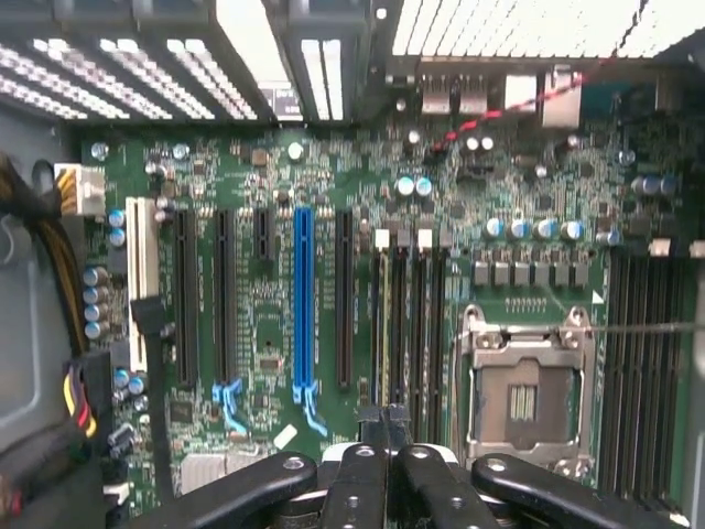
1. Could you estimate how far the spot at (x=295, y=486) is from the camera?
approximately 9.3 centimeters
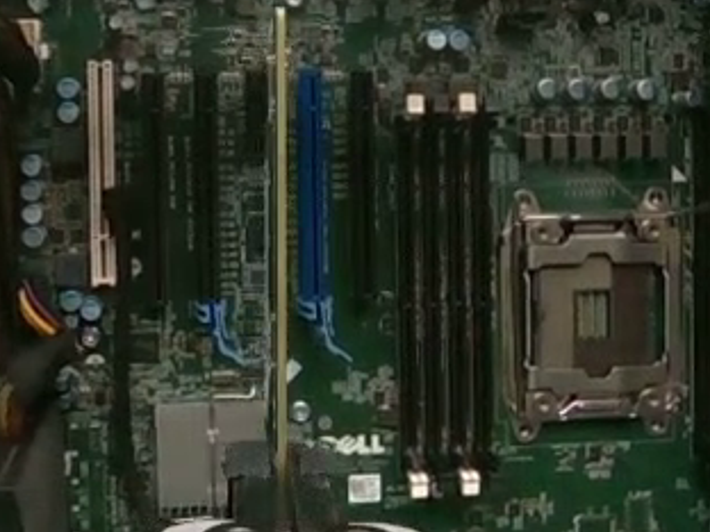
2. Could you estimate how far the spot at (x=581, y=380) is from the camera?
approximately 38.8 centimeters
